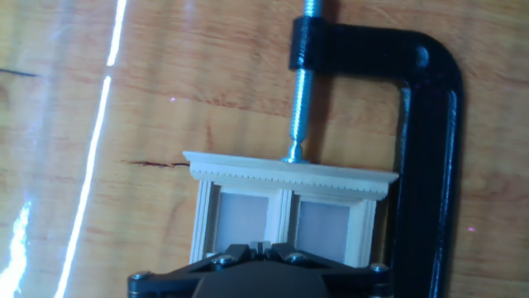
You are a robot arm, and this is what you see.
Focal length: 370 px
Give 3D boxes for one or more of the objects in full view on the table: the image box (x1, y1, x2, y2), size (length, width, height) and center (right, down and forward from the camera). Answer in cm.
- white miniature window frame: [183, 151, 398, 267]; [15.2, 8.1, 2.1]; [1.7, 4.8, 29.1] cm

